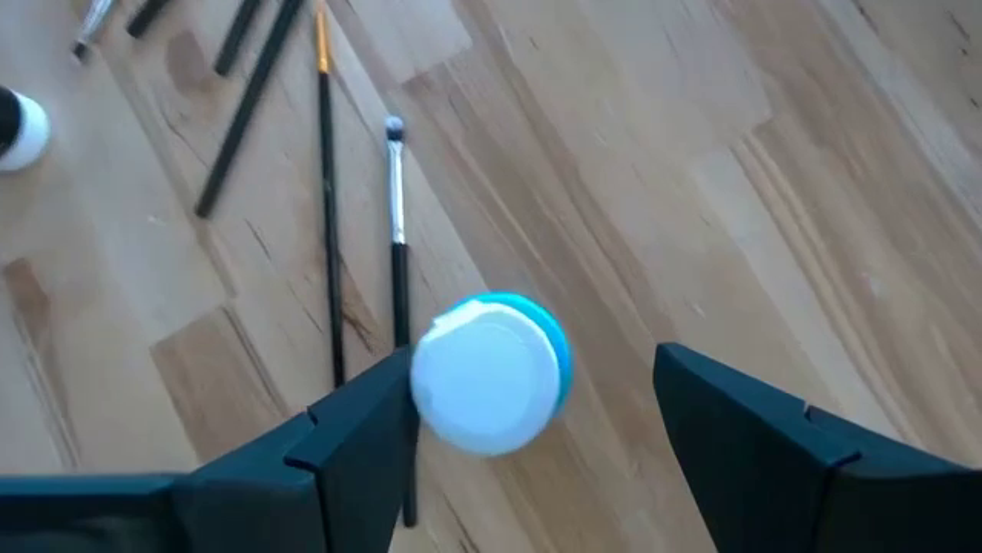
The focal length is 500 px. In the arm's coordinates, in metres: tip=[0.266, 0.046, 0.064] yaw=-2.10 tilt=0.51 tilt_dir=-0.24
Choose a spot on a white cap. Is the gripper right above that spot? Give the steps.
White cap: pixel (491, 374)
Spot straight below the gripper: (549, 360)
Gap right in the image ~ -0.009 m
Gap up in the image ~ -0.002 m
Image right, in the arm's axes = (cos(yaw), sin(yaw)) = (cos(-2.10), sin(-2.10)) = (-0.505, -0.863)
Image up, in the arm's axes = (-sin(yaw), cos(yaw)) = (0.863, -0.505)
Move = gap right * image right + gap up * image up = -0.009 * (-0.505, -0.863) + (-0.002) * (0.863, -0.505) = (0.003, 0.009) m
Target = tip + move = (0.266, 0.046) + (0.003, 0.009) = (0.269, 0.055) m
Length of the move = sqrt(0.003**2 + 0.009**2) = 0.009 m
Lined up (within 0.02 m)? 0.009 < 0.02, so yes
